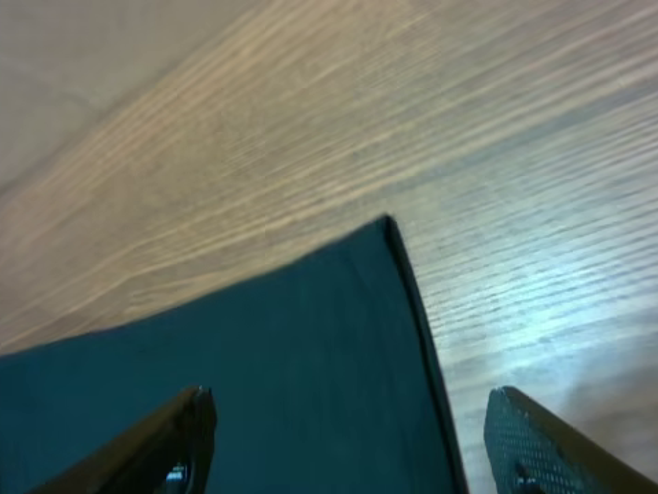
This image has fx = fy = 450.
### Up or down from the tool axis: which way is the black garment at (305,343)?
down

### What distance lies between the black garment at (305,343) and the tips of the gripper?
5.3 inches

